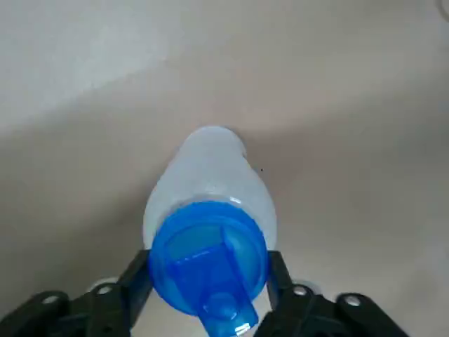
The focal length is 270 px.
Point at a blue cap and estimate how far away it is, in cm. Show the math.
Location: (208, 259)
Edges: (149, 256), (265, 279)
Size in the image = √((265 - 149)² + (279 - 256)²) = 118 px
Actual size ≈ 6.1 cm
Distance = focal length · actual size / size in the image = 270 · 6.1 / 118 = 14.0 cm
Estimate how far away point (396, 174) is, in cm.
39.4
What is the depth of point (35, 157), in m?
0.372
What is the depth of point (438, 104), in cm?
36.9
